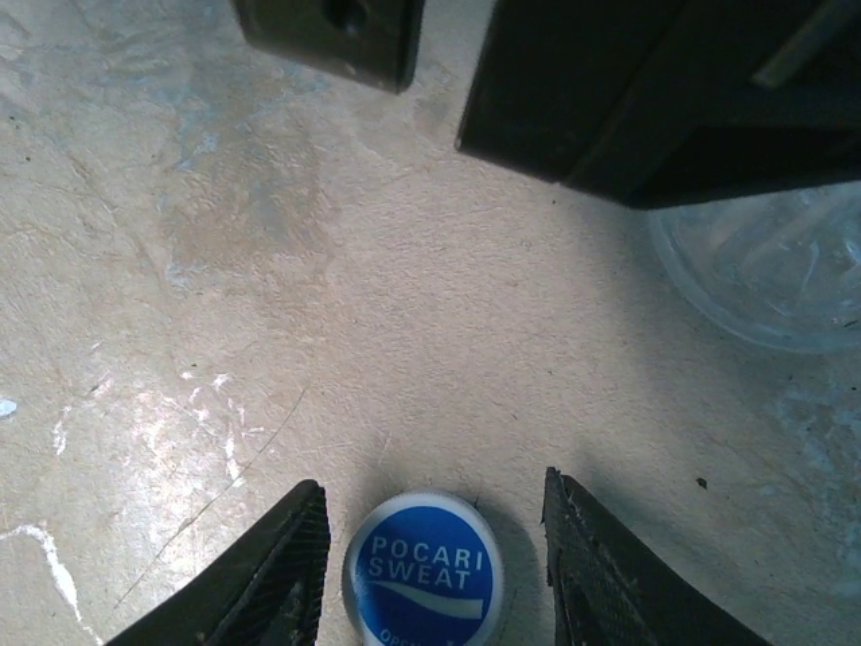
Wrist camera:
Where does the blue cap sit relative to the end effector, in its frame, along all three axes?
left: 3 mm; down: 11 mm; back: 6 mm
